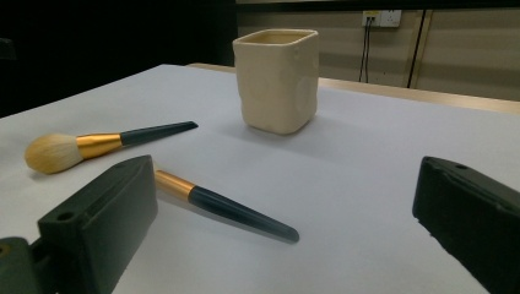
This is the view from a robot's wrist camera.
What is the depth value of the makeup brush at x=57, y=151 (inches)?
11.4 inches

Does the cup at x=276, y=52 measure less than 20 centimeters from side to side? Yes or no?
Yes

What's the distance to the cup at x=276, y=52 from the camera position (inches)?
10.5 inches

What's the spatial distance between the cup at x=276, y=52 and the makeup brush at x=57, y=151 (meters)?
0.261 meters

